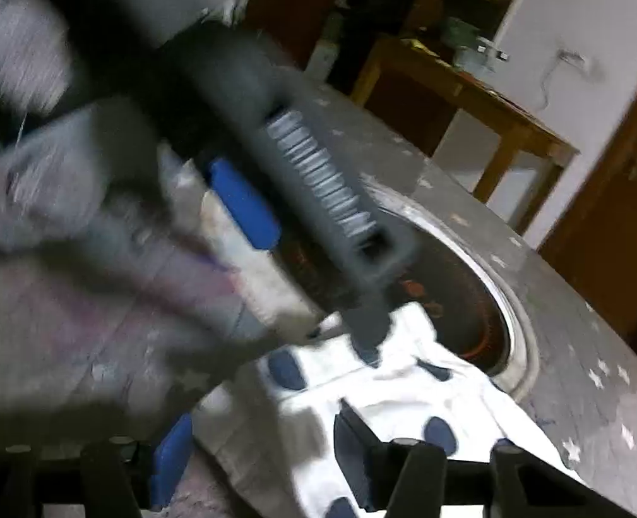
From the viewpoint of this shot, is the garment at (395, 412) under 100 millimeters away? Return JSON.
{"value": false}
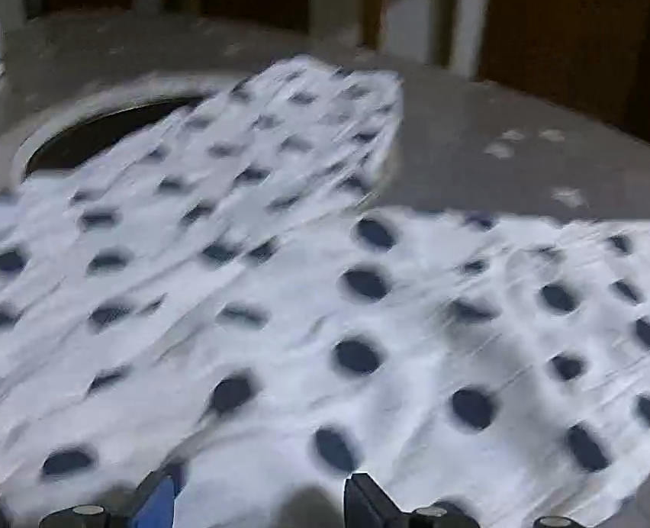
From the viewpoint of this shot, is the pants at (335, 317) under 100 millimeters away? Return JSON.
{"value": false}
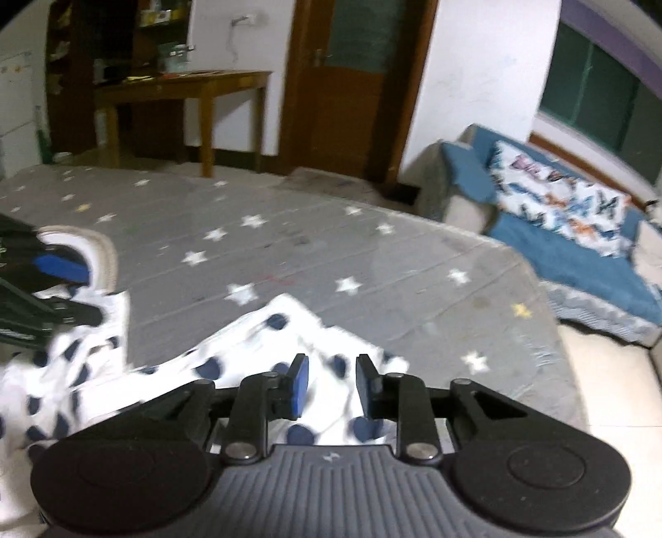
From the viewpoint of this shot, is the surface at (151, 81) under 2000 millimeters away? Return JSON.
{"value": true}
